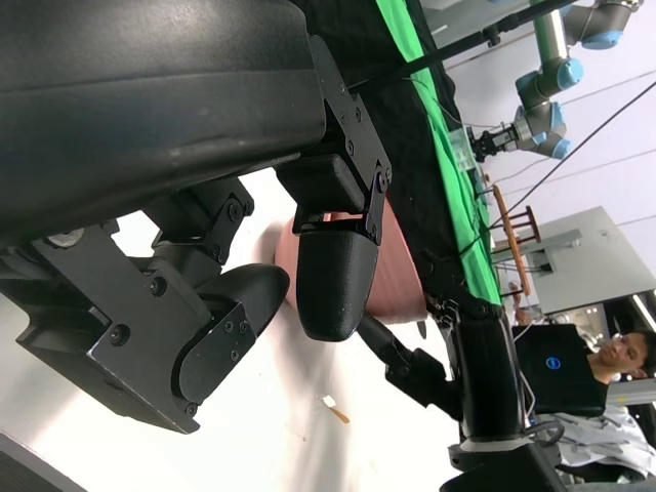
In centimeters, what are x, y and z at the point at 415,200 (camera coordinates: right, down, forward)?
(20.7, -11.5, 102.7)

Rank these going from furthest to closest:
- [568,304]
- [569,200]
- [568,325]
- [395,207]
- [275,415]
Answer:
[569,200]
[568,325]
[568,304]
[395,207]
[275,415]

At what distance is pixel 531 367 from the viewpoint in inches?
63.53

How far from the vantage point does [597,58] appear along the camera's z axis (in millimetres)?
1948

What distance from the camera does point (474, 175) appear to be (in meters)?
1.38

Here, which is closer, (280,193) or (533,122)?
(280,193)

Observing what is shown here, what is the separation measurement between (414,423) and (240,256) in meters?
0.38

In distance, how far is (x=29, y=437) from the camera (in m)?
0.15

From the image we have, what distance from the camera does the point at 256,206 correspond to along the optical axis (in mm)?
351

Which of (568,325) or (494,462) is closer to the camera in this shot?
(494,462)

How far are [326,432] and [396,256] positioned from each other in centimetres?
16.9

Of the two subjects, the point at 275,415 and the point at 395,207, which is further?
the point at 395,207

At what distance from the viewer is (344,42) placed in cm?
84.7

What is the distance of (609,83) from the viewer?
1993 mm

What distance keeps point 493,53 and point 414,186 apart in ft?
4.68

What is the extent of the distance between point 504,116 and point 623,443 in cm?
173.8

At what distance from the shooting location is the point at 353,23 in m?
0.83

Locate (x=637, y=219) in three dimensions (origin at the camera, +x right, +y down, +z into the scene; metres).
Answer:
(1.746, -0.150, 2.315)

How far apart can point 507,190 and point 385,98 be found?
1624 millimetres

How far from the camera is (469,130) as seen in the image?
4.685 ft

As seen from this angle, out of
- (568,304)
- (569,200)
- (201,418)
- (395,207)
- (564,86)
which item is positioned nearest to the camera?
(201,418)

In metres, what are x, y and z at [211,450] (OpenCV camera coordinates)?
(-0.069, 0.117, 0.230)

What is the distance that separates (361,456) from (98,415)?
0.28 metres
